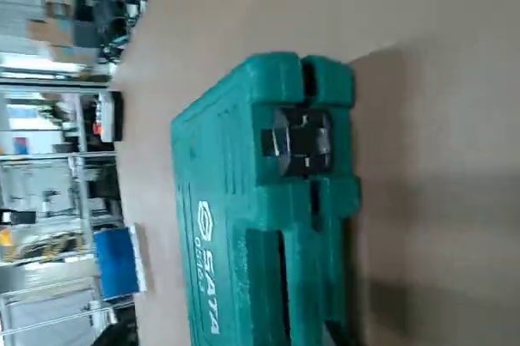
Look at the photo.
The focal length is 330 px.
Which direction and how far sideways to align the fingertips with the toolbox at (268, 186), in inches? right 0.9 in
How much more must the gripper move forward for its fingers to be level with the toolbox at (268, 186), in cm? ~7.8 cm
